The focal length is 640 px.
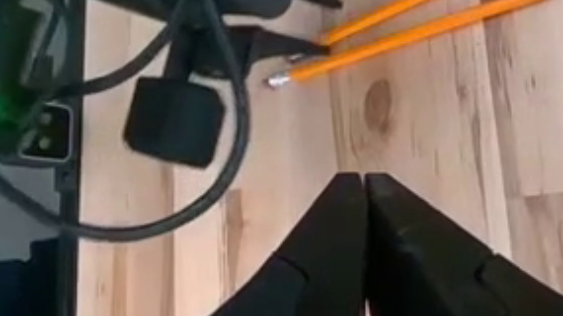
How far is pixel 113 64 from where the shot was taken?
1.586ft

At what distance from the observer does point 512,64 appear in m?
0.32

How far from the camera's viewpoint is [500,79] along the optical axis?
1.059ft

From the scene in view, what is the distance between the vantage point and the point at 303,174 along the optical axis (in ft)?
1.26

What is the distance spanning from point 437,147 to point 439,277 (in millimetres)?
278

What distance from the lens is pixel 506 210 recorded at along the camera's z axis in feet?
1.04

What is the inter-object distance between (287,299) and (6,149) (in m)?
0.19

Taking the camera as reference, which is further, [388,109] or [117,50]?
[117,50]

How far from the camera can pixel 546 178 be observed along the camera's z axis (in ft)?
1.01

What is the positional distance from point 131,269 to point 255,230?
0.349 feet

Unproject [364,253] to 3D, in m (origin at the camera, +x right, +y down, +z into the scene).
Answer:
(0.010, 0.011, 0.078)

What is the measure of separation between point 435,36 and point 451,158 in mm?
68

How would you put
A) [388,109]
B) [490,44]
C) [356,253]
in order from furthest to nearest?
[388,109] > [490,44] > [356,253]

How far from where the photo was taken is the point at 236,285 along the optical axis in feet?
1.32

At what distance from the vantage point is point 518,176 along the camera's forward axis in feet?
1.03

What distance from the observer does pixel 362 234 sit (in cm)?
8.2

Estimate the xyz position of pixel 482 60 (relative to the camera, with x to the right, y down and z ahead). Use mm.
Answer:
(106, -52, 329)

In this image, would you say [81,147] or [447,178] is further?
[81,147]

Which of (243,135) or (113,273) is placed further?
(113,273)

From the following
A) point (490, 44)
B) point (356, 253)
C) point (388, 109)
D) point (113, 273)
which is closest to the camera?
point (356, 253)

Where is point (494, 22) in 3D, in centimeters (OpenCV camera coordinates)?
(11.3, -7.1, 32.7)

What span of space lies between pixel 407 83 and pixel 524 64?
0.06 metres

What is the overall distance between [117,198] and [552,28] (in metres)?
0.31
